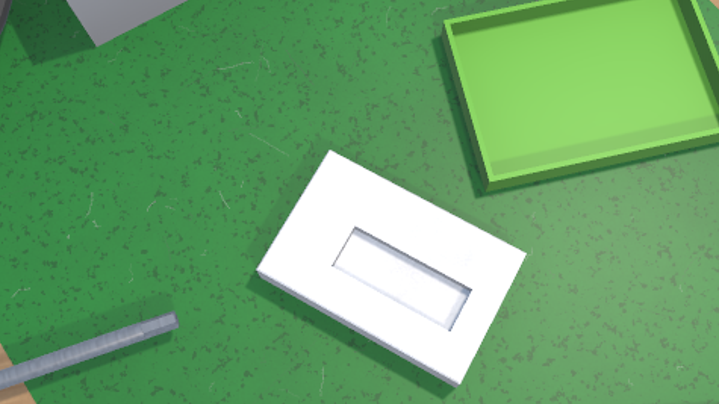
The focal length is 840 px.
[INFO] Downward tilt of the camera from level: 73 deg
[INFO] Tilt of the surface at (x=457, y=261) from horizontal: 0 deg
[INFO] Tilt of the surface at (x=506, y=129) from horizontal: 0 deg
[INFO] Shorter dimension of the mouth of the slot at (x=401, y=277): 0.6 inches
